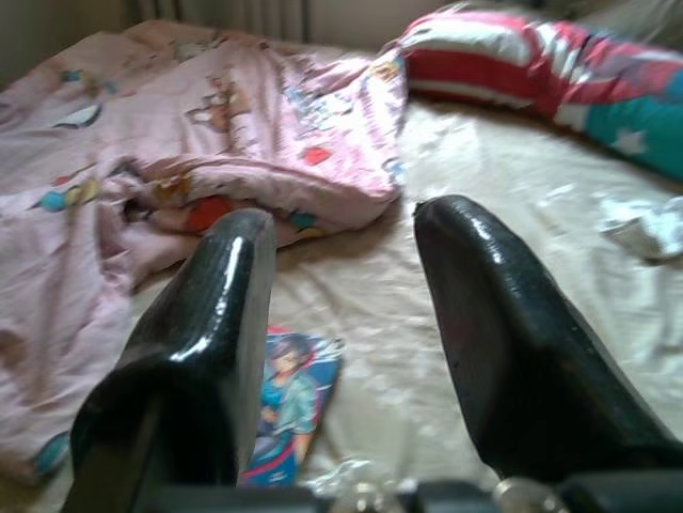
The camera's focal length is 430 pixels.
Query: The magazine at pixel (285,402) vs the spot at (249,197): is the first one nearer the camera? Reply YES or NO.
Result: YES
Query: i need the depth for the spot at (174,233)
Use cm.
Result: The spot at (174,233) sits about 55 centimetres away.
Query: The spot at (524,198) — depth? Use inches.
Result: It's roughly 28 inches from the lens.
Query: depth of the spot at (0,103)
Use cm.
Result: That's 80 centimetres.
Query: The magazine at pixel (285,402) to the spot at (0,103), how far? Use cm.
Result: About 82 centimetres.
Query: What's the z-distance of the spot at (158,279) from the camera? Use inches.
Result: Roughly 20 inches.
